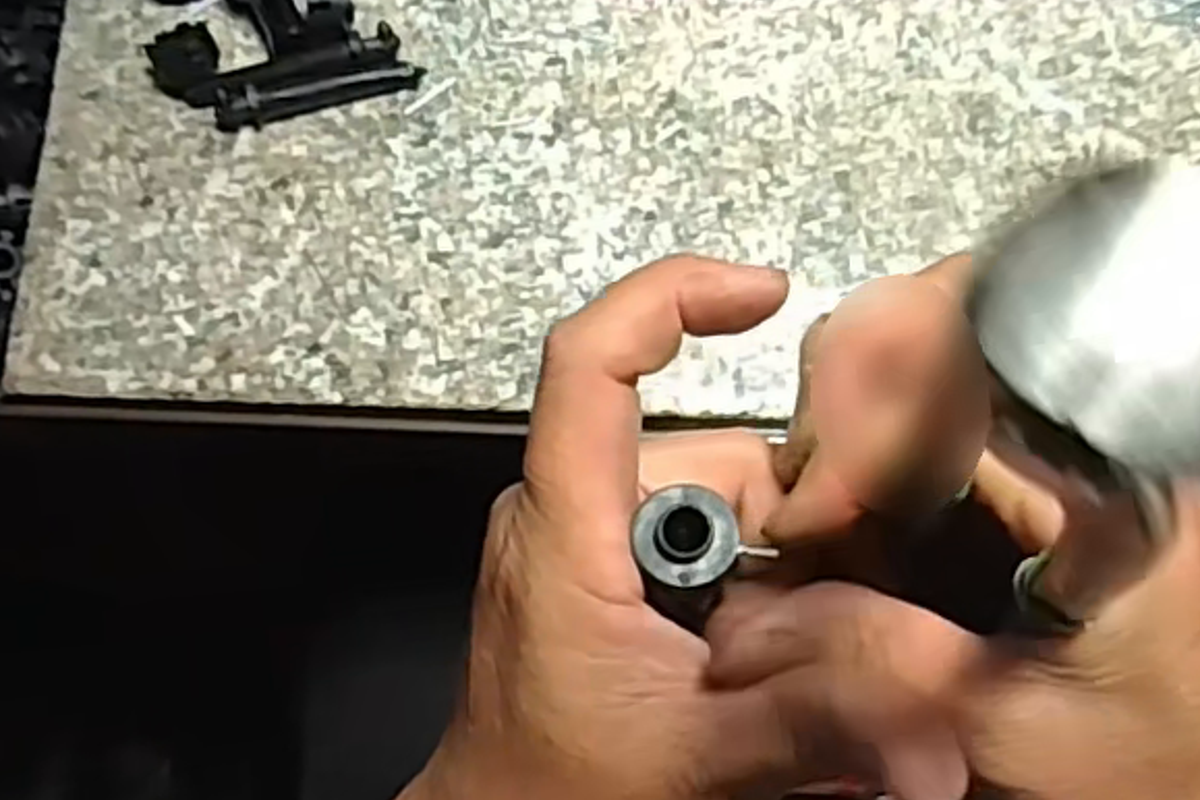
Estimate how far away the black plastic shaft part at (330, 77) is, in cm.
33.8
